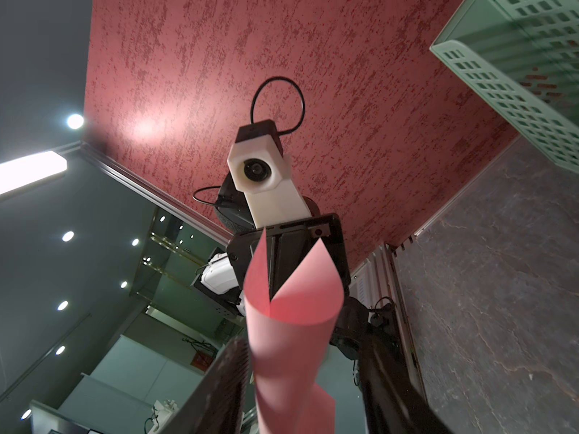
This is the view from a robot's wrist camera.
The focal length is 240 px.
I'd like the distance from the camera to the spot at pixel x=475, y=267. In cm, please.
41.4 centimeters.
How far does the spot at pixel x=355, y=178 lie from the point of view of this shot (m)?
0.656 meters.
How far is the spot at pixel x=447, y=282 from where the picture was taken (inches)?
17.9 inches.
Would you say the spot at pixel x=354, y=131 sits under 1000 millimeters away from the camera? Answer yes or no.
Yes.
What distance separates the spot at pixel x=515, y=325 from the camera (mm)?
318 millimeters.
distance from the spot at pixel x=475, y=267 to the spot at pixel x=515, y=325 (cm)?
11.1 centimeters.
